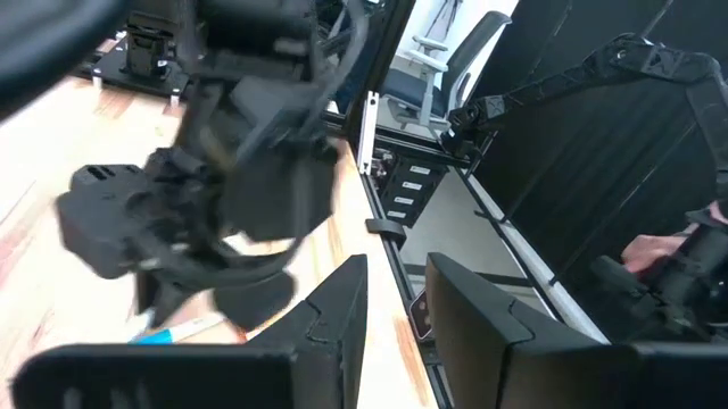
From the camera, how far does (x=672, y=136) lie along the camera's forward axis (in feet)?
5.43

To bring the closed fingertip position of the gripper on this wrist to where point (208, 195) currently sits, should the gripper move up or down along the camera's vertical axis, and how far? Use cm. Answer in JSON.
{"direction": "up", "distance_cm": 2.5}

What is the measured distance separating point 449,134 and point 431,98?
1494mm

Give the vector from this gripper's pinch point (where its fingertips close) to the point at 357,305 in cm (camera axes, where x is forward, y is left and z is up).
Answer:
(-3.3, 1.2, -0.1)

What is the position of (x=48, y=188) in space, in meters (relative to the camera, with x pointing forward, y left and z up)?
(0.377, 0.329, 0.021)

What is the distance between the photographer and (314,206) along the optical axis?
0.626ft

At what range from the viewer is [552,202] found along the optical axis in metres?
2.20

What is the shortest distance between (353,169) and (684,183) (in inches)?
67.80

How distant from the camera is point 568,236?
2.09 meters

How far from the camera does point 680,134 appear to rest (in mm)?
1630

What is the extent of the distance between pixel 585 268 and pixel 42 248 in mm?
2246

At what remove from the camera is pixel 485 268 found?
2.07m

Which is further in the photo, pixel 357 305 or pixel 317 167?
pixel 317 167

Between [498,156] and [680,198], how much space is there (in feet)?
3.82

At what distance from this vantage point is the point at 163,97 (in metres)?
0.59

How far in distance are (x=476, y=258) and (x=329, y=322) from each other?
215.6 cm

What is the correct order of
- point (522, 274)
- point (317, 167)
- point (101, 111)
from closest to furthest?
1. point (317, 167)
2. point (101, 111)
3. point (522, 274)

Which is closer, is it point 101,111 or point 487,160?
point 101,111

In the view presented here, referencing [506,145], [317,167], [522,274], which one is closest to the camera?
[317,167]

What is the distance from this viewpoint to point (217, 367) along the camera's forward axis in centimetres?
3.6

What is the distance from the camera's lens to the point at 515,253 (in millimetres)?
2328

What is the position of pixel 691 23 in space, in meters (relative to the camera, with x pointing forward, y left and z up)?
(1.575, -1.401, 0.798)

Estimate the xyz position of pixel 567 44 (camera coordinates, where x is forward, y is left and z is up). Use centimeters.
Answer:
(209.0, -115.0, 93.6)

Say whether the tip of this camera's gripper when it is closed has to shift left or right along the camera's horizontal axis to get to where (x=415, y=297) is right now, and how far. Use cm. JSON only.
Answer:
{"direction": "right", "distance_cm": 4.6}

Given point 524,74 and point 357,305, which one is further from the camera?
point 524,74

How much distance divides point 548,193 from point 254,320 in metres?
2.33

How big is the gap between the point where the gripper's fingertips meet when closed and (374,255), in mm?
377
